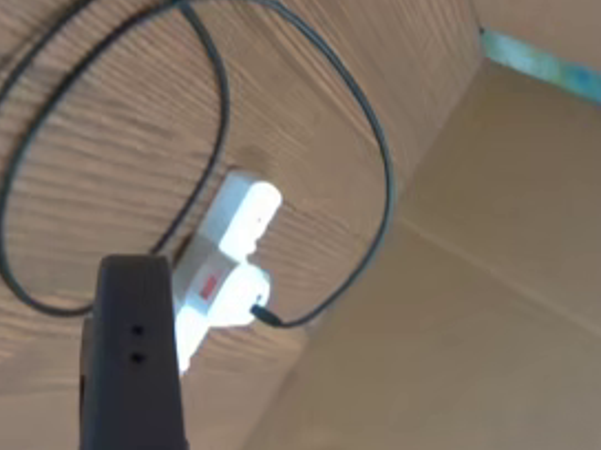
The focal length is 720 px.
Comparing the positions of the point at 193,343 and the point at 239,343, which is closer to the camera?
the point at 193,343

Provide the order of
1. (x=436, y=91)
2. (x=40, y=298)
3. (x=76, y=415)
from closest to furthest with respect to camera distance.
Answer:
(x=40, y=298) < (x=76, y=415) < (x=436, y=91)

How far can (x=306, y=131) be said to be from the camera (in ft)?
1.97

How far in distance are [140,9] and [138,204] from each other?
0.13 metres

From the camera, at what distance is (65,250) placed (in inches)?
16.04

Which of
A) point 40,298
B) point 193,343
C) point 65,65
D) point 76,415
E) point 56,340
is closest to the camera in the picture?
point 65,65

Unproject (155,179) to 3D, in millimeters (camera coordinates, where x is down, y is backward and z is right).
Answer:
(-29, -452, -92)

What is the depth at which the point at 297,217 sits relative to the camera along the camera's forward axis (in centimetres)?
67.6

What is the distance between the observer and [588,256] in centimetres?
82.6

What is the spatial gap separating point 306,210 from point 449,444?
0.34 metres

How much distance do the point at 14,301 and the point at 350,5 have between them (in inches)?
12.91

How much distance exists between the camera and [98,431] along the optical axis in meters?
0.08

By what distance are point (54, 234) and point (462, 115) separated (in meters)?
0.61

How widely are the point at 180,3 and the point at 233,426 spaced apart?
1.899 feet

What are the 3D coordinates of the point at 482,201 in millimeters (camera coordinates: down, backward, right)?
(-25, -871, 197)

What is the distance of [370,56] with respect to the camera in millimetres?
629

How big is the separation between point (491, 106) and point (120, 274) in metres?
0.82

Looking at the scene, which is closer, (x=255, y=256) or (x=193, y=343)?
(x=193, y=343)

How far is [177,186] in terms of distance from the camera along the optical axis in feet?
1.57

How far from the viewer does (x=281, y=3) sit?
47.1 centimetres

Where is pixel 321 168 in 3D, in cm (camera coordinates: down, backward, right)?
(-5.0, -66.7, 1.6)

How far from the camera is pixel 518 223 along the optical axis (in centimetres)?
85.5

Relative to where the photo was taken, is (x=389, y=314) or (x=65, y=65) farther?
(x=389, y=314)
